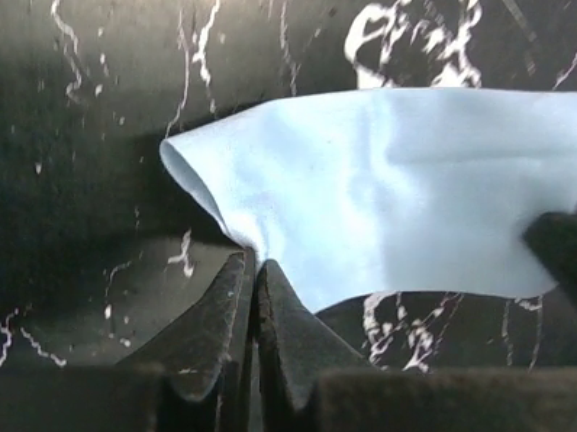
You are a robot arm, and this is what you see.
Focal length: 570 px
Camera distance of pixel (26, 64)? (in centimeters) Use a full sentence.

From where the picture was taken, pixel (26, 64) is about 15.7 centimeters away.

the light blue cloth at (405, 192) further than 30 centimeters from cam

no

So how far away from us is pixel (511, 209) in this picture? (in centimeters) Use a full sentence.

Pixel (511, 209) is at a depth of 17.5 centimeters.

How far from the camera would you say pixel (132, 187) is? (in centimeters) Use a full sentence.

From the viewpoint of this photo, pixel (132, 187) is 17.8 centimeters away.

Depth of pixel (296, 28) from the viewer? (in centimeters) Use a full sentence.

In this image, the depth of pixel (296, 28) is roughly 18.4 centimeters.

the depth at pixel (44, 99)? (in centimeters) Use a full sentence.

From where the picture was taken, pixel (44, 99) is about 16.1 centimeters away.

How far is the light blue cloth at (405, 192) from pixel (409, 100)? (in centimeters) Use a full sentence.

The Euclidean distance from the light blue cloth at (405, 192) to pixel (409, 100) measures 2.8 centimeters.

